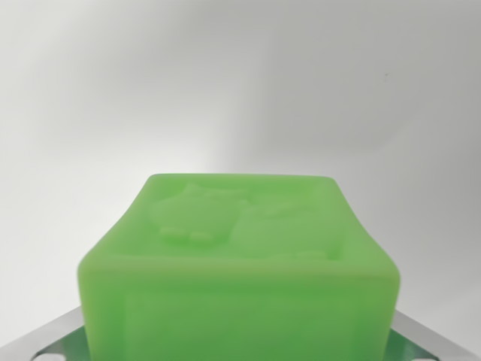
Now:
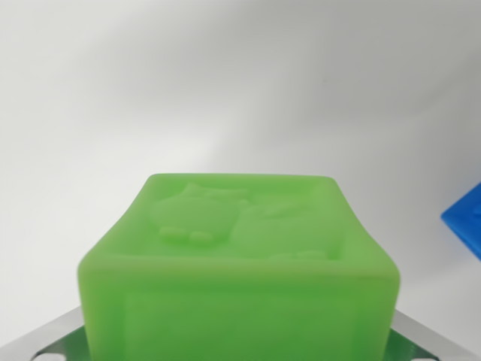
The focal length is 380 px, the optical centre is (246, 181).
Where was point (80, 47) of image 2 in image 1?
[95, 76]
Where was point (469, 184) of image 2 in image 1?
out of view
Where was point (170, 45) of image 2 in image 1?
[197, 58]
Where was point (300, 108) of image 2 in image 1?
[358, 107]
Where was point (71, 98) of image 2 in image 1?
[93, 136]
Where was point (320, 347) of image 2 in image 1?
moved
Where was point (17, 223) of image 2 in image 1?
[51, 283]
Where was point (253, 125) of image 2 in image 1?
[304, 136]
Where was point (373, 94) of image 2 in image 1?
[445, 77]
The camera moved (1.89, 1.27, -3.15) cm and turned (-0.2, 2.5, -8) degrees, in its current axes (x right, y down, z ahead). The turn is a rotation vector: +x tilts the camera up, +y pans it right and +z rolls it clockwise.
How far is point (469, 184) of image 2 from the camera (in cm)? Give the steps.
Same point in image 1: out of view, so can't triangulate
Estimated depth ≈ 22.4 cm
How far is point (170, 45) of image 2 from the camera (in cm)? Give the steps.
Same point in image 1: (197, 58)
Lens distortion: small
Without the rotation = (197, 58) rotated by (0.2, -2.5, 8) degrees = (198, 49)
Parallax in x = 198 − 170 = 28 px
Pixels from centre = 198 − 246 = -48 px
Depth = (focal length × move right − pixels from centre × move ahead) ÷ parallax = (380 × 1.89 − (-48) × (-3.15)) ÷ 28 = (718.2 − 151.2) ÷ 28 = 567 ÷ 28 = 20.2 cm
